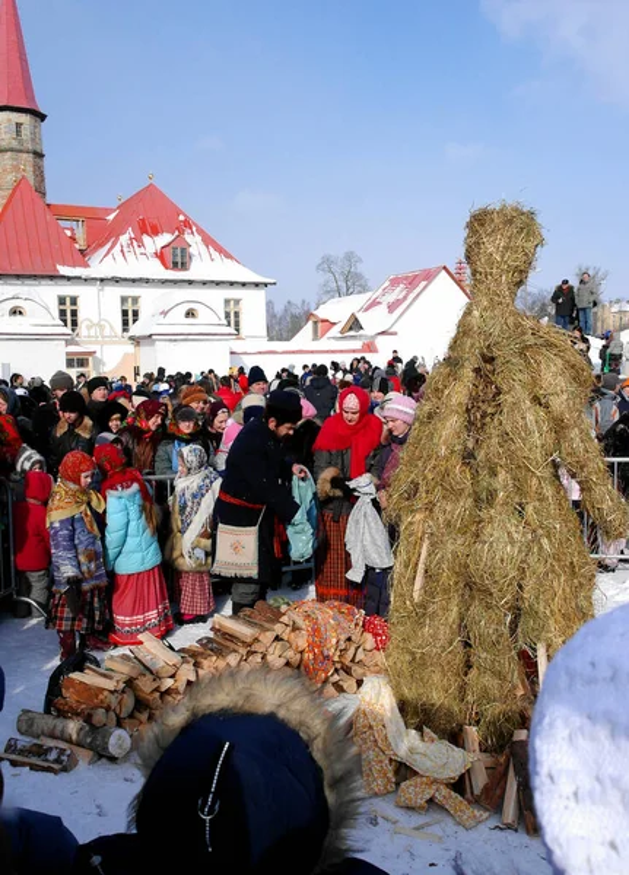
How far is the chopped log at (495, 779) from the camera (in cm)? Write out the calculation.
Edge pixels: (508, 752), (485, 808)
Physical span ≈ 30.3 cm
Span in the image = √((508 - 485)² + (808 - 752)²) = 61 px
Focal length ≈ 750 px
Distance from the camera = focal length × physical span / span in the image = 750 × 30.3 / 61 = 372.5 cm
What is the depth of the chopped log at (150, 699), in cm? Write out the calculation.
Edge pixels: (136, 700), (163, 700)
Physical span ≈ 16.5 cm
Span in the image = 163 - 136 = 27 px
Distance from the camera = focal length × physical span / span in the image = 750 × 16.5 / 27 = 458.3 cm
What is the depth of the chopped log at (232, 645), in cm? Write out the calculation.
Edge pixels: (212, 633), (247, 649)
Physical span ≈ 26.3 cm
Span in the image = √((247 - 212)² + (649 - 633)²) = 38 px
Distance from the camera = focal length × physical span / span in the image = 750 × 26.3 / 38 = 519.1 cm
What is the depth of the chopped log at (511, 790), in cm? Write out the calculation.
Edge pixels: (512, 759), (507, 828)
Physical span ≈ 33.7 cm
Span in the image = √((512 - 507)² + (828 - 759)²) = 69 px
Distance from the camera = focal length × physical span / span in the image = 750 × 33.7 / 69 = 366.3 cm
